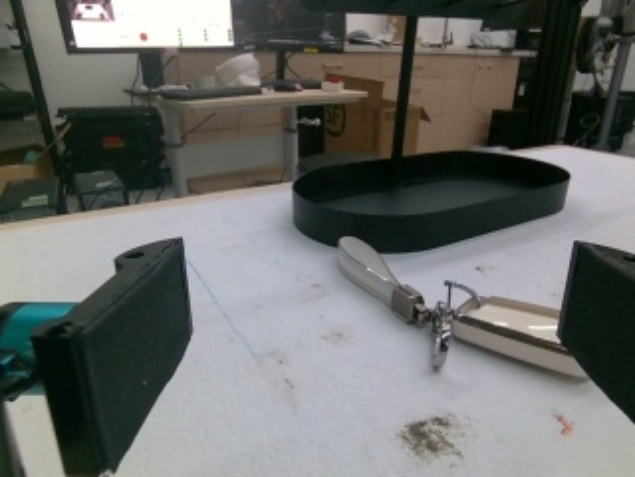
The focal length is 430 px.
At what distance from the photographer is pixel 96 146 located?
2.56 m

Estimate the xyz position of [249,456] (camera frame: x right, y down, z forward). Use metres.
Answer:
(-0.025, 0.080, 0.158)

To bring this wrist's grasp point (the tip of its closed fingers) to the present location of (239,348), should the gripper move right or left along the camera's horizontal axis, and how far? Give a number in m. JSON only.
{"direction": "left", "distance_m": 0.052}

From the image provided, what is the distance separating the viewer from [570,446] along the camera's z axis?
160mm

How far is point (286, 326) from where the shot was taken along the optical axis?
0.23 meters

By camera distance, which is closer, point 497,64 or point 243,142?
point 243,142

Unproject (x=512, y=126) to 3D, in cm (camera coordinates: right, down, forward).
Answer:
(147.4, -84.5, 318.7)

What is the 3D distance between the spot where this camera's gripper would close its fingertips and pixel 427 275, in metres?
0.19

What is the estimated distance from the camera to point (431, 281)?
280 millimetres

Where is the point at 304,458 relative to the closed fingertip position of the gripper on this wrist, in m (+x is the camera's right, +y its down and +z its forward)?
(-0.018, 0.073, 0.044)

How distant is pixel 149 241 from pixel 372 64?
2.62 metres

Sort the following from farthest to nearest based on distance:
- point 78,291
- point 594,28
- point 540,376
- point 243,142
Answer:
point 594,28 → point 243,142 → point 78,291 → point 540,376

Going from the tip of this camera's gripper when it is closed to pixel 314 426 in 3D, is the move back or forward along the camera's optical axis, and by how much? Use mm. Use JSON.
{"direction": "forward", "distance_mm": 58}

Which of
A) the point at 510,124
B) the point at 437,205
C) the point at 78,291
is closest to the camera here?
the point at 78,291

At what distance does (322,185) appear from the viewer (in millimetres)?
436

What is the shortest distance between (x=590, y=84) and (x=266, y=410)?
417.0 centimetres

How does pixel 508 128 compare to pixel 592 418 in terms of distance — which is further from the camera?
pixel 508 128

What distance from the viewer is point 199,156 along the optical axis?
187.5 centimetres

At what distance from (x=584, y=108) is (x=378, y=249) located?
12.998 feet

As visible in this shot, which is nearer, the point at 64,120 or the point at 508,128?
the point at 64,120

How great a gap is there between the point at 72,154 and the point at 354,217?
105.91 inches

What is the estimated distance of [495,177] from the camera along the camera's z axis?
1.663 feet

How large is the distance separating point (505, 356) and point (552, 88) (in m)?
1.63

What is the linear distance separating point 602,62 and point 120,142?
10.832 feet

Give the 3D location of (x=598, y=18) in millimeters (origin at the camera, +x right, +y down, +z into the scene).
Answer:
(1767, -1380, 2629)

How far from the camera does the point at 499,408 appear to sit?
0.584ft

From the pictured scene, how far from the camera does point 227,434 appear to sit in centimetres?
16.8
